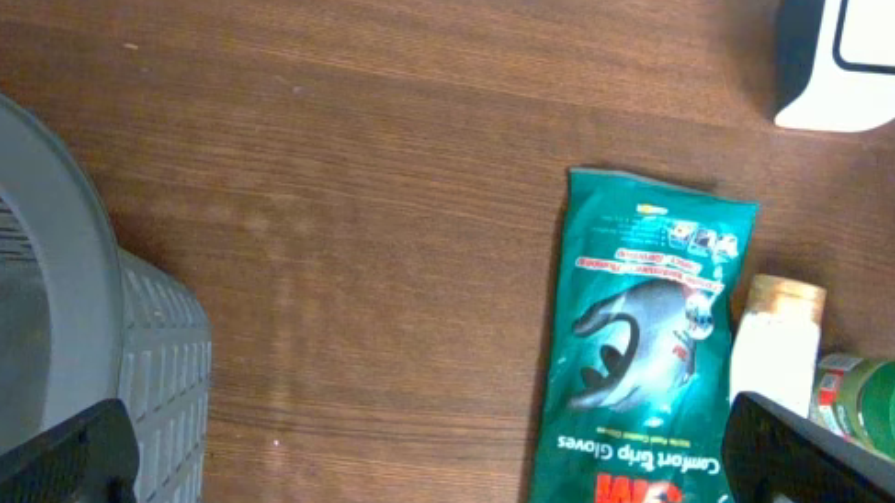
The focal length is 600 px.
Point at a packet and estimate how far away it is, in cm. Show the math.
Location: (629, 491)
Edges: (552, 357), (726, 375)
Size in the image = sqrt((726 - 552)^2 + (375 - 357)^2) = 175 px
True size ≈ 12.4 cm
Distance = focal length * true size / size in the image = 600 * 12.4 / 175 = 42.5 cm
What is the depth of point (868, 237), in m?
0.473
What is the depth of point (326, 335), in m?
0.427
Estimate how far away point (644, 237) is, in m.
0.433
